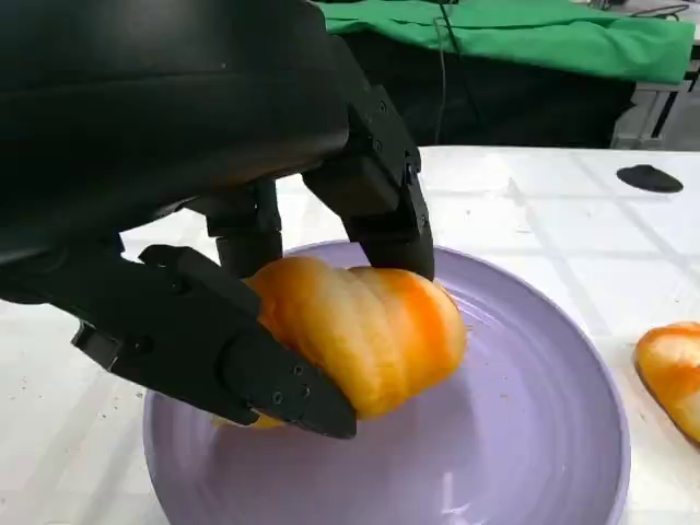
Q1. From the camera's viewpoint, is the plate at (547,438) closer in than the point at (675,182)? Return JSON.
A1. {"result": true}

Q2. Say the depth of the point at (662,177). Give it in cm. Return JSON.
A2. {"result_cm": 43.1}

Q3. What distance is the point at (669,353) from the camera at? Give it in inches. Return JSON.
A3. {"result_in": 8.0}

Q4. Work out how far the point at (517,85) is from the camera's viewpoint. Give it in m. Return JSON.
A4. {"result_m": 0.622}

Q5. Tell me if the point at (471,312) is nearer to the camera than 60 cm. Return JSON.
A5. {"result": true}

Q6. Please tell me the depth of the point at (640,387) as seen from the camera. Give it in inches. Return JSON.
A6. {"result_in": 8.5}

